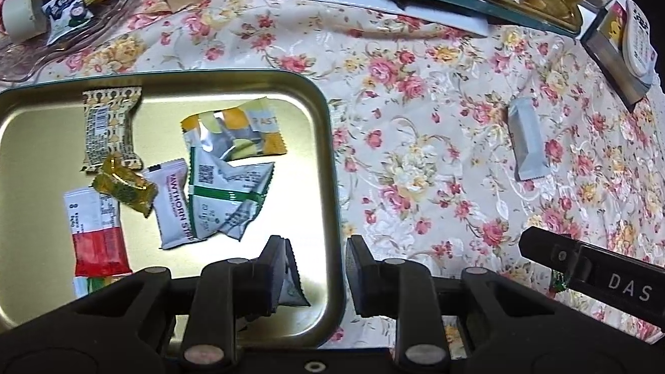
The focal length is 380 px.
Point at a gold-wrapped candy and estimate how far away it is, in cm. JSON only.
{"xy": [115, 181], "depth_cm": 24.3}
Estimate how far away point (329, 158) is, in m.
0.279
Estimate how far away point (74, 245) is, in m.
0.234
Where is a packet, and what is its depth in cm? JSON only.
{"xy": [243, 131], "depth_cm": 27.7}
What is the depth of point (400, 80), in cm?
33.2
